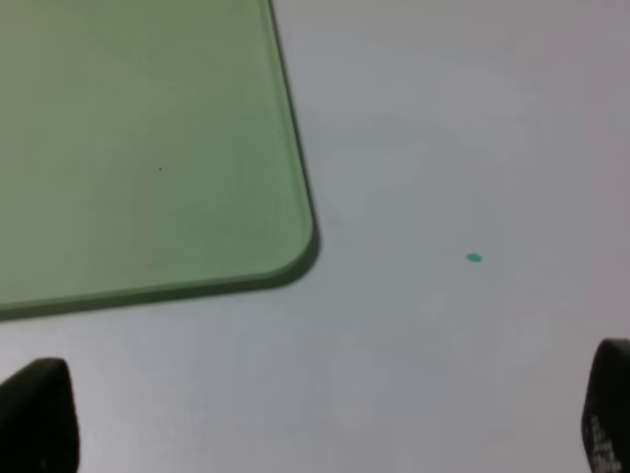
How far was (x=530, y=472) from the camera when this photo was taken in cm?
34.6

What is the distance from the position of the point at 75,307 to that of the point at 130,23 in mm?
213

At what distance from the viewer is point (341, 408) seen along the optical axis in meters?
0.35

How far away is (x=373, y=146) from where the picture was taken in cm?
44.0

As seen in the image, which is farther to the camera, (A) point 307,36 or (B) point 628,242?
(A) point 307,36

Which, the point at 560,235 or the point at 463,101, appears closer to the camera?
the point at 560,235

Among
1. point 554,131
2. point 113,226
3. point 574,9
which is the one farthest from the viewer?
point 574,9

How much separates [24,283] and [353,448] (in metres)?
0.20

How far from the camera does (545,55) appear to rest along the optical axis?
1.613 feet

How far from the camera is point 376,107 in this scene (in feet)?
1.50

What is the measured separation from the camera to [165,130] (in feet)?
1.41

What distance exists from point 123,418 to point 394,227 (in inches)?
7.28

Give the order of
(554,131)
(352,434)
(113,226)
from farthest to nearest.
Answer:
(554,131), (113,226), (352,434)

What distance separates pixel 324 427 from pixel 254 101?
0.701ft

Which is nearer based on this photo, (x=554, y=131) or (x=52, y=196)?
(x=52, y=196)

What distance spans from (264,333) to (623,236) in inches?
8.80

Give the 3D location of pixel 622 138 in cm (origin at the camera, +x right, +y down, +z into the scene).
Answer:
(20.1, -6.4, 45.8)

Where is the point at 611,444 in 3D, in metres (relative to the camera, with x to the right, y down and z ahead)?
(0.042, 0.029, 0.099)

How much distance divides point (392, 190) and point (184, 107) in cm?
14.3

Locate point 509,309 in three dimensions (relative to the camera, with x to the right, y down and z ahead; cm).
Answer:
(10.9, 4.1, 39.0)

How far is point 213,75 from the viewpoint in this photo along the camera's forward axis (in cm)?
45.5

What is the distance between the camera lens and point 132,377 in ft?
1.16

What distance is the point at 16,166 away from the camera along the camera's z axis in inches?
16.06
